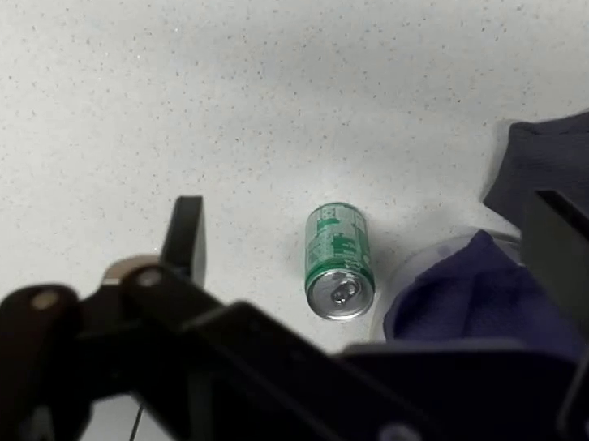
Of left or right, which half of the picture lacks the part of the blue towel at [476, 297]? Answer in JSON. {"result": "left"}
Would pulling the blue towel at [476, 297] to the left bring it closer to the centre of the photo? Answer in JSON. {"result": "yes"}
